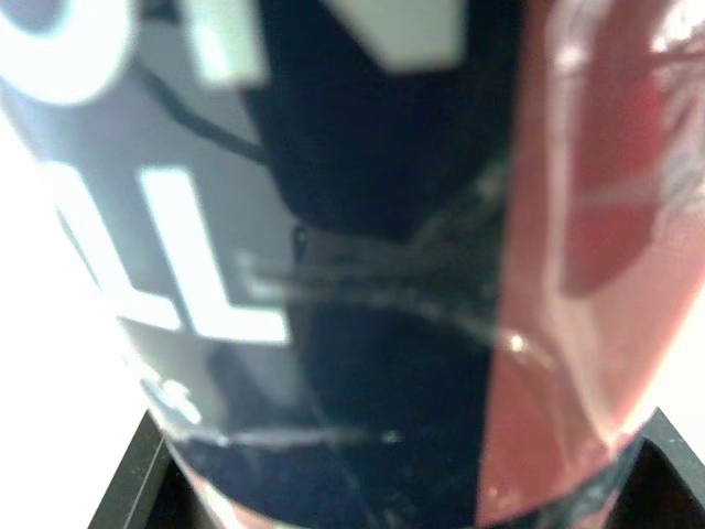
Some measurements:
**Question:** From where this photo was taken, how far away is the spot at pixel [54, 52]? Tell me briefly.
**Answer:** Depth: 3.7 centimetres.

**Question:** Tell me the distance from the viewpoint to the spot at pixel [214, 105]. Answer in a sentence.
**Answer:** It's roughly 3.4 centimetres from the lens.

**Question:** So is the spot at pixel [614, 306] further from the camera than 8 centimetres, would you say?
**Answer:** no

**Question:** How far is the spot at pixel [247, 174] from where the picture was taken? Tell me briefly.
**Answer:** 3.7 centimetres.

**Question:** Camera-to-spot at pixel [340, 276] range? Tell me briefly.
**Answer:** Roughly 3.9 centimetres.

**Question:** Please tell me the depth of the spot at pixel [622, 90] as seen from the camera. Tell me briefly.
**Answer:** About 3.9 centimetres.

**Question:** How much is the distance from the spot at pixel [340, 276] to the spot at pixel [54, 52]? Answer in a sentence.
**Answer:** I get 3.1 centimetres.

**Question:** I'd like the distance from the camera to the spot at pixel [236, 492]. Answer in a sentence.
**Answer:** I'd say 5.7 centimetres.

